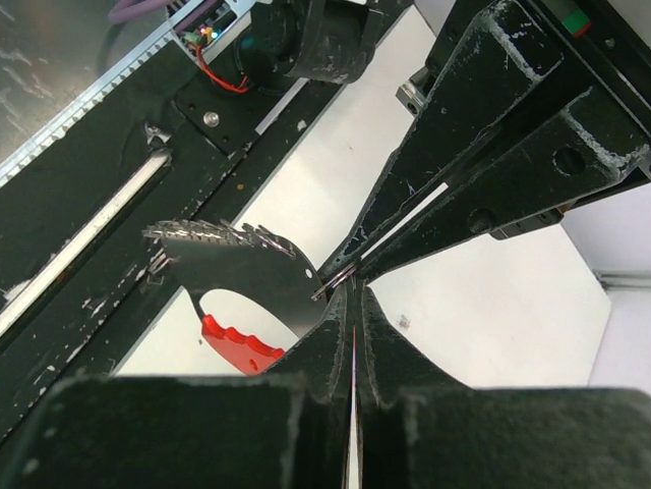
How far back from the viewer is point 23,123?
347 mm

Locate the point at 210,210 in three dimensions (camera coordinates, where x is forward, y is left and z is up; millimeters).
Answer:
(430, 110, 33)

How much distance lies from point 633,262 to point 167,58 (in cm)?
86.9

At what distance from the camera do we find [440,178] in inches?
5.20

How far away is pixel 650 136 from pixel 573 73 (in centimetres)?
2.2

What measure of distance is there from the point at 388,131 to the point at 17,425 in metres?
0.463

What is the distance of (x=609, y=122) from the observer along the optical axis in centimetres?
9.3

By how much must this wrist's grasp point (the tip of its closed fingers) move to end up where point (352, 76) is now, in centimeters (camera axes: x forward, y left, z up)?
(22.1, -1.3, 15.9)

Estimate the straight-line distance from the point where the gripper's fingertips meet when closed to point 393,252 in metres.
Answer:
0.020

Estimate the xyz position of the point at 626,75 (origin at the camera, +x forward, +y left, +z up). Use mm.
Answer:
(97, -71, 40)

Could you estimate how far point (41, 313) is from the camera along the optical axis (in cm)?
35.0

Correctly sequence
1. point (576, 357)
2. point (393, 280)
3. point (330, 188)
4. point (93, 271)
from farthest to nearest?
1. point (576, 357)
2. point (393, 280)
3. point (330, 188)
4. point (93, 271)

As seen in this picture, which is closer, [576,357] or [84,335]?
[84,335]

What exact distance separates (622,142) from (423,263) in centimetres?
48.6

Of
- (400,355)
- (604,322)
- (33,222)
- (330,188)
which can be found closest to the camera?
(400,355)

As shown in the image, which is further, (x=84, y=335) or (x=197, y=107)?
(x=197, y=107)

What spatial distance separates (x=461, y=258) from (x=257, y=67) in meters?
0.373

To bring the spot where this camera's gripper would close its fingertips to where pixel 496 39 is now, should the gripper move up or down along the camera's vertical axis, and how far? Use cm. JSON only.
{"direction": "up", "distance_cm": 6.4}

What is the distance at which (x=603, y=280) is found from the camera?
870mm

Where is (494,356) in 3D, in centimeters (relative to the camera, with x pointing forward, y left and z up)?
(64.1, -25.5, -16.8)

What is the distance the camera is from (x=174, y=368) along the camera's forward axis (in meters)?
0.403

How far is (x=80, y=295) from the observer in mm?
364

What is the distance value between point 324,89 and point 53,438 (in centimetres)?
50.9

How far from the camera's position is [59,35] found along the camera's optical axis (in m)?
0.361

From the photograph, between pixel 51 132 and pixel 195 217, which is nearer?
pixel 51 132

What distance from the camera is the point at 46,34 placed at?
357mm

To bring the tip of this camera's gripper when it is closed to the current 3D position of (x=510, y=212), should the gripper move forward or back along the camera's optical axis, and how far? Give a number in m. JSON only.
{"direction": "back", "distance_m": 0.028}
